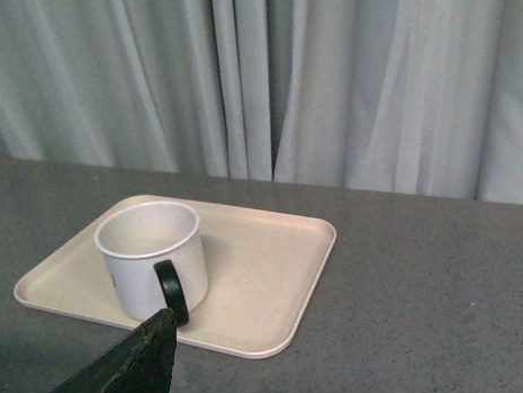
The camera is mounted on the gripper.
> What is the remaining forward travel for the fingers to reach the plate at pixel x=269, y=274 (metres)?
Approximately 0.327 m.
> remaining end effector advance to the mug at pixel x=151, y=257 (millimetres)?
Approx. 243 mm.
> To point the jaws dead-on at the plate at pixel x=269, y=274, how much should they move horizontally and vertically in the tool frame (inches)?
Go 2.8 in left and 9.0 in down.
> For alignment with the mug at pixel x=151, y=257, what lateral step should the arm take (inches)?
Close to 6.3 in left.
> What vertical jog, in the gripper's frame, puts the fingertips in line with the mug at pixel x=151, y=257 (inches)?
You'd move 5.8 in down.
